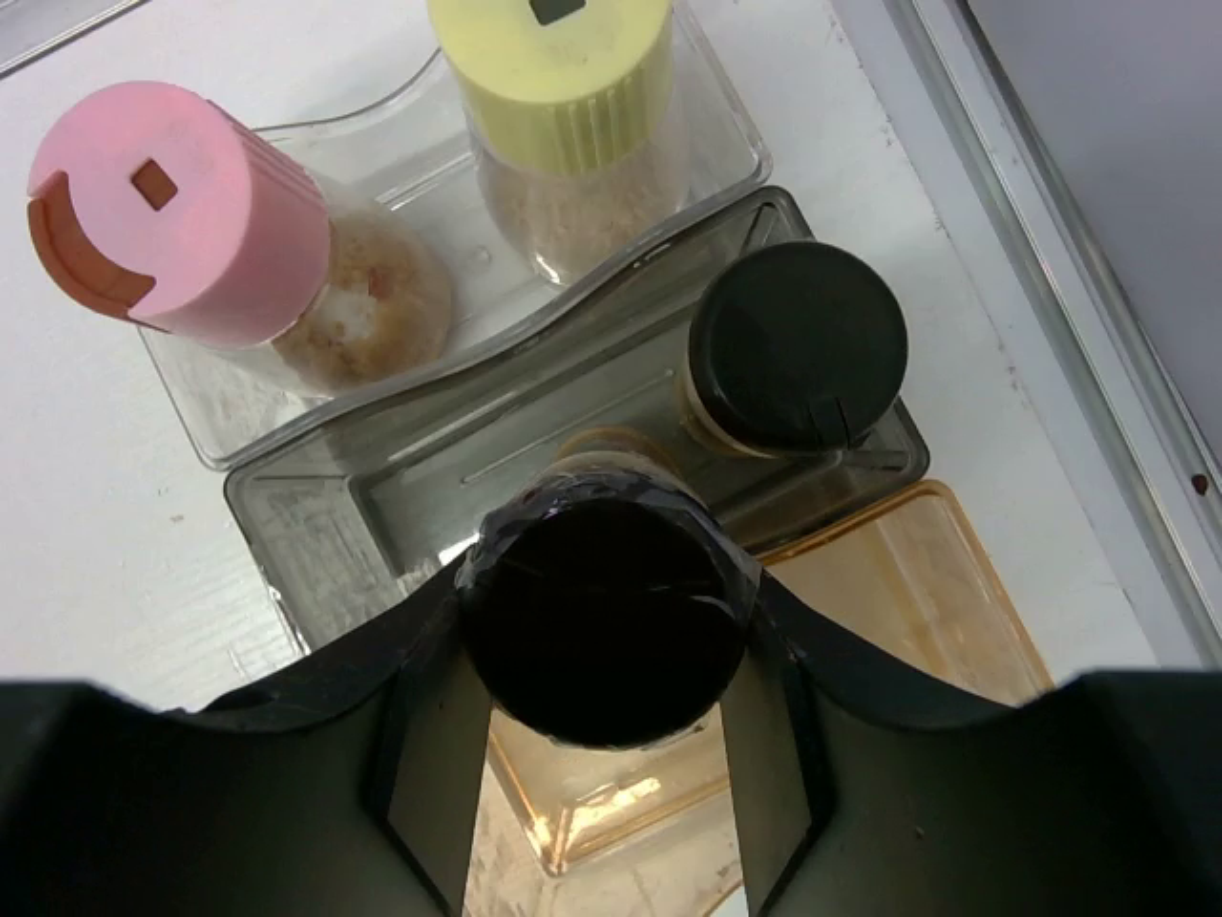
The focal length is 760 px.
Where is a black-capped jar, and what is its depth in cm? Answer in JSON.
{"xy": [797, 344], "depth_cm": 13.7}
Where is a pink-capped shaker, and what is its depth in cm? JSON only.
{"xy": [182, 213], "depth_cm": 14.1}
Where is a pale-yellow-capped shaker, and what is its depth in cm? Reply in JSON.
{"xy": [556, 65], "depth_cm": 13.7}
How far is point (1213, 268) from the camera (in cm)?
24.0
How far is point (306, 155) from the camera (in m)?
0.253
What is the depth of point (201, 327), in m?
0.154
